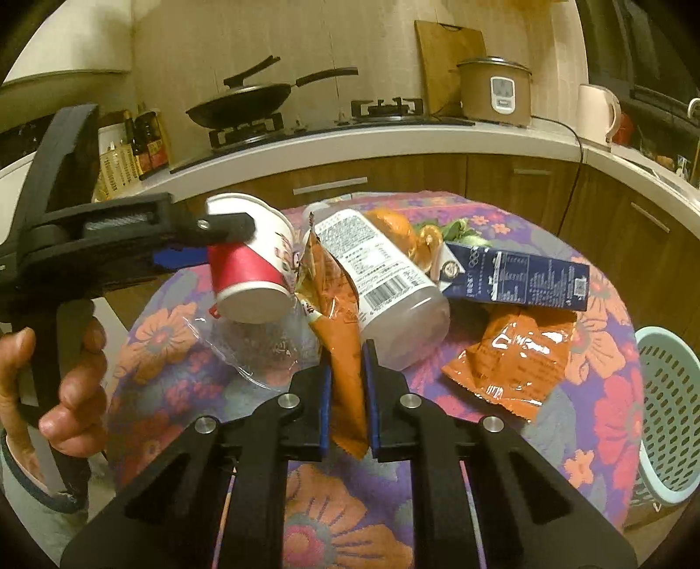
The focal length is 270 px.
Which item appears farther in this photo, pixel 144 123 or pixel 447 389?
pixel 144 123

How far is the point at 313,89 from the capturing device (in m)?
0.81

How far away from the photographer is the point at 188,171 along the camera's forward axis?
0.43 meters

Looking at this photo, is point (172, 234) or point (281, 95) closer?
point (172, 234)

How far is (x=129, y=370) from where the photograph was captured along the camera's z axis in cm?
21.1

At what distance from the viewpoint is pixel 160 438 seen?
15.1 centimetres

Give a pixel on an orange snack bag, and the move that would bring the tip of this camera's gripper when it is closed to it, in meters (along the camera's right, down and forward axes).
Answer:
[339, 324], offset (-0.005, -0.021, -0.025)

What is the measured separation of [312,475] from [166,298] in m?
0.30

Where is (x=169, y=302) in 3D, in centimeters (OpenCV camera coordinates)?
(-23.8, 2.3, 29.9)

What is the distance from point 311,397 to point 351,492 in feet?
0.30

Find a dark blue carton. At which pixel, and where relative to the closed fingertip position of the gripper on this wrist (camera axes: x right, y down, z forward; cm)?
(516, 278), offset (11.7, -4.1, 3.5)

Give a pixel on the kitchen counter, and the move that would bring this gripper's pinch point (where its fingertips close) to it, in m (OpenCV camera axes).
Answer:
(394, 140), offset (0.083, -0.306, 0.319)

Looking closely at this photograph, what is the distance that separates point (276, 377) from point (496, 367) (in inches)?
6.33

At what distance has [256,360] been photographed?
0.21 m

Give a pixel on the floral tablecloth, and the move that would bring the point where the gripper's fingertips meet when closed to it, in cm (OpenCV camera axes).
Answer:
(350,517), offset (0.0, 9.3, -2.0)

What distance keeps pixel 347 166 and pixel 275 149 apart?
137mm

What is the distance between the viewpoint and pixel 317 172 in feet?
1.55

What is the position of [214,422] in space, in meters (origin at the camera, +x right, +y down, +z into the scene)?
(-0.039, 0.040, 0.064)

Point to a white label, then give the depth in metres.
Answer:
[381,280], 0.164 metres

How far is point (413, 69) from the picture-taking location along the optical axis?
31.13 inches

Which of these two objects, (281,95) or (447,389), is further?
(281,95)

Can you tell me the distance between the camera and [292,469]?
0.14m

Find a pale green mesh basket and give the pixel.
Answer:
(670, 416)
